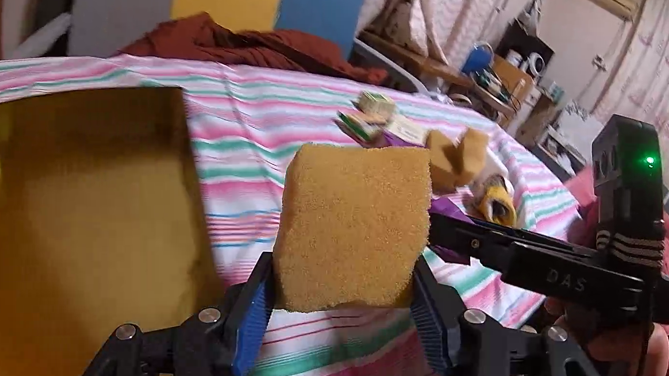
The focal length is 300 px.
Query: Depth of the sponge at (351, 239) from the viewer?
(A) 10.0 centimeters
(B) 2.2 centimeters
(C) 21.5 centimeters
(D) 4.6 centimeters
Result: (A) 10.0 centimeters
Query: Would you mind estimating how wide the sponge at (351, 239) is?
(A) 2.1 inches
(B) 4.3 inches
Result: (A) 2.1 inches
